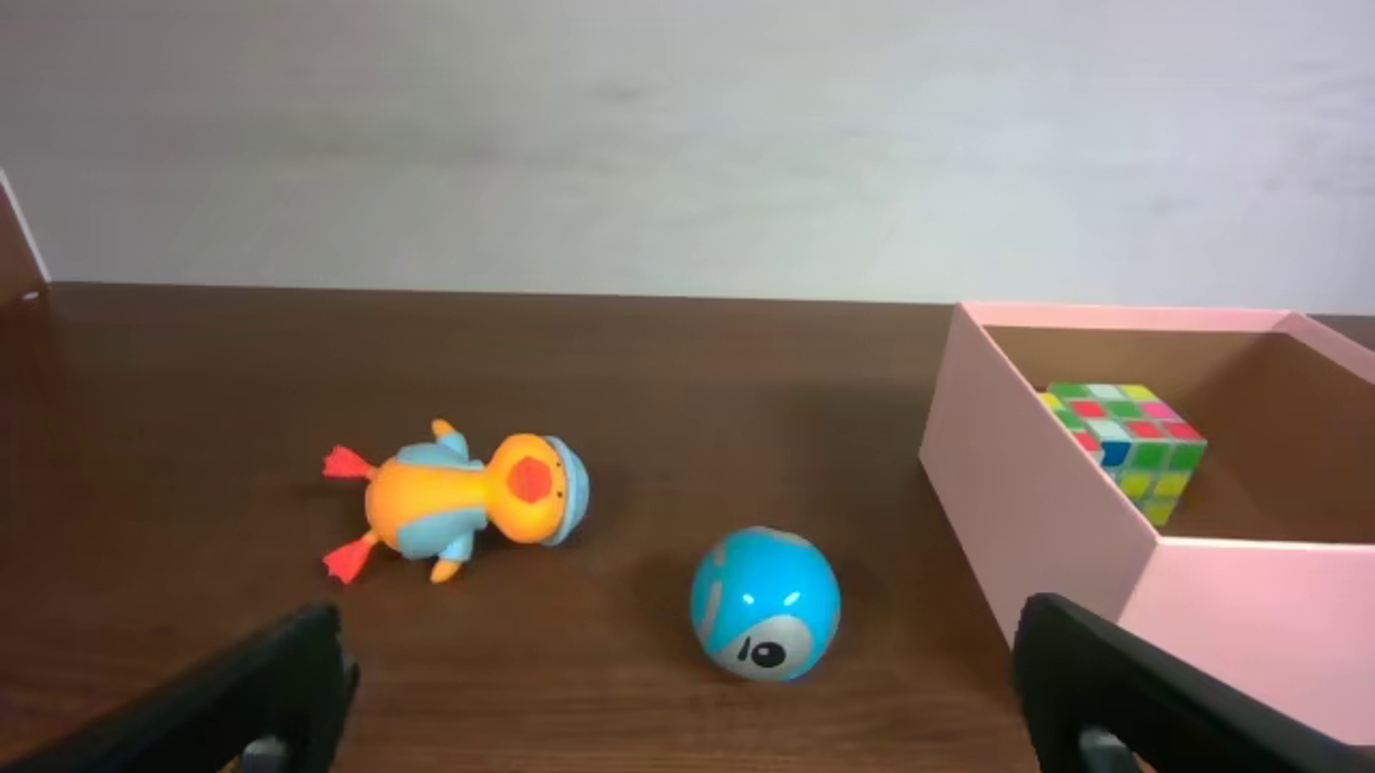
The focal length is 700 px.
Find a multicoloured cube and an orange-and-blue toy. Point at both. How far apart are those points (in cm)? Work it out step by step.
Multicoloured cube: at (1120, 419), depth ≈ 35.5 cm
Orange-and-blue toy: at (437, 492), depth ≈ 31.2 cm
Difference in the image plane ≈ 33.5 cm
Depth difference = 35.5 - 31.2 = 4.3 cm
Straight-line distance = sqrt(difference in the image plane^2 + depth difference^2) = sqrt(33.5^2 + 4.3^2) = 33.8 cm
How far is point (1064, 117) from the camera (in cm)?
55.0
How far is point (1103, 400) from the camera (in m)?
0.372
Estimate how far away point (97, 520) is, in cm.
35.3
